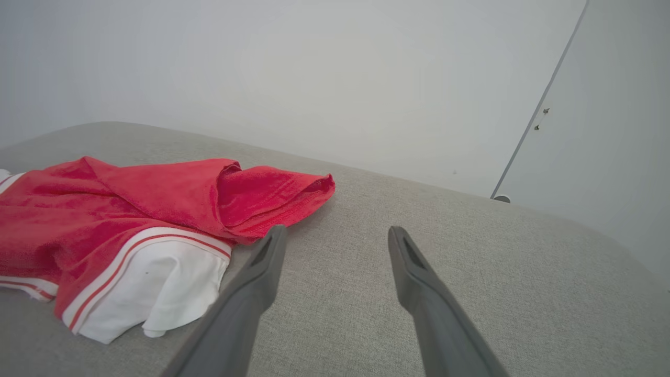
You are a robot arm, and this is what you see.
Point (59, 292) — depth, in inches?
~7.5in
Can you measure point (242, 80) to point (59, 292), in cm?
~53.9cm
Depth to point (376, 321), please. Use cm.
~21.6cm
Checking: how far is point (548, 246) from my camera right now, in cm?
~32.7cm
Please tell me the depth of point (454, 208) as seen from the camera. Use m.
~0.373m
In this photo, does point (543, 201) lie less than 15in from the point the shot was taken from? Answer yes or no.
No
